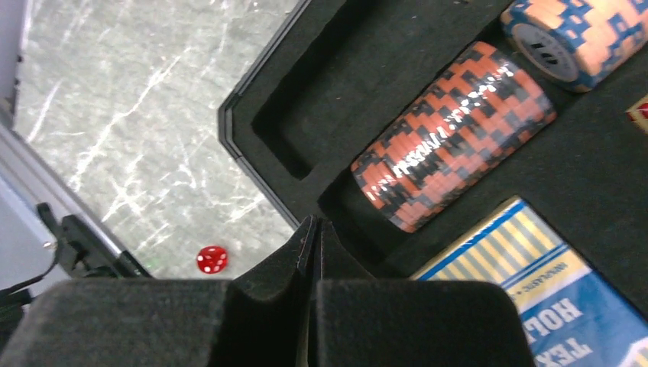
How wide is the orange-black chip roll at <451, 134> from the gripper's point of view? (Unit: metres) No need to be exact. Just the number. 0.04
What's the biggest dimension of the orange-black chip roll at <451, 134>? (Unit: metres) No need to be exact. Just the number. 0.07
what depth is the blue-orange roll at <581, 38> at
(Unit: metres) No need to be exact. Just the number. 0.10
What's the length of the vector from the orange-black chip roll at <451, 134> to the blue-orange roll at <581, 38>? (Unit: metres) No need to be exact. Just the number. 0.04
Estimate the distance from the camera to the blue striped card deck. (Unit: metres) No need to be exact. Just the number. 0.12
